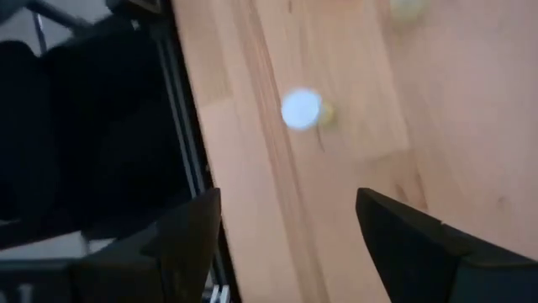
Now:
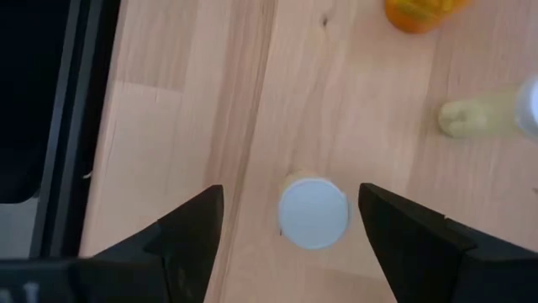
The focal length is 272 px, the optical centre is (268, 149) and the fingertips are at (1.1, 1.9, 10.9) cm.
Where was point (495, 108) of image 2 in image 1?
out of view
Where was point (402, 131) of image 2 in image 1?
[370, 39]
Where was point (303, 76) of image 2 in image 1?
[292, 45]
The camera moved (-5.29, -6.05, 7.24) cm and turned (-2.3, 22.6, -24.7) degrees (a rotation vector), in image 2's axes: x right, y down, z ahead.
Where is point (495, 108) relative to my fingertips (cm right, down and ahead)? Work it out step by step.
Match in image 1: out of view, so can't triangulate
Depth by eye ≈ 11.3 cm
Right of the camera ≈ 9.6 cm
Down from the camera ≈ -1.7 cm
From the fingertips = (right, down, depth) − fingertips = (9.6, -1.7, 11.3) − (1.1, 1.9, 10.9) = (8.5, -3.6, 0.4) cm
Would the fingertips close on that exact spot? no
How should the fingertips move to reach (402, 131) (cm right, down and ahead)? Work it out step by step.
Match in image 1: (370, 39)
Lens distortion: small
Corrected for the turn = (370, 39) rotated by (2.3, -22.6, 24.7) degrees = (297, 64)
Parallax in x = 297 − 402 = -105 px
Pixels from centre = 297 − 268 = 29 px
Depth = (focal length × move right − pixels from centre × move ahead) / parallax = (272 × (-5.29) − 29 × 7.24) / (-105) = (-1438.88 − 209.96) / (-105) = -1648.84 / (-105) = 15.7 cm
Right of the camera = (x − centre x) × depth / focal length = (402 − 268) × 15.7 / 272 = 7.7 cm
Down from the camera = (y − centre y) × depth / focal length = (131 − 149) × 15.7 / 272 = -1.0 cm
From the fingertips = (right, down, depth) − fingertips = (7.7, -1.0, 15.7) − (1.1, 1.9, 10.9) = (6.6, -2.9, 4.8) cm
Would the fingertips close on that exact spot? no
